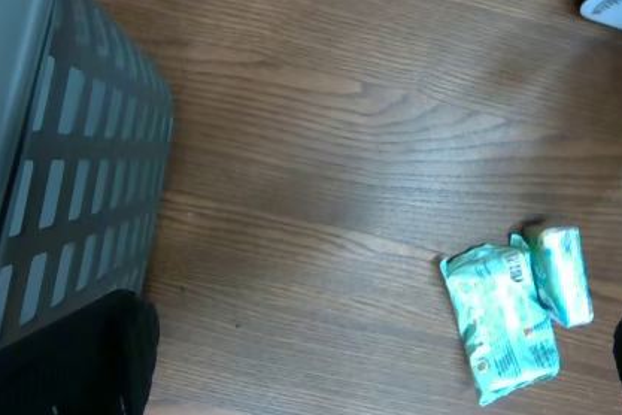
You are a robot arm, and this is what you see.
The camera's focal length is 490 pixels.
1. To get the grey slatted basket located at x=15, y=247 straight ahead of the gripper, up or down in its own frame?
down
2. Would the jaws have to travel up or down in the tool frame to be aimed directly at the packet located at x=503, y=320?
down
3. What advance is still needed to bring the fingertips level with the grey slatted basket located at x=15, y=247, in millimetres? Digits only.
60
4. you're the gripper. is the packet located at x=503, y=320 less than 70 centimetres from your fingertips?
yes
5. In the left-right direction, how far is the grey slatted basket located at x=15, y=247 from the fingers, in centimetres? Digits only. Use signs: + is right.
-12.3
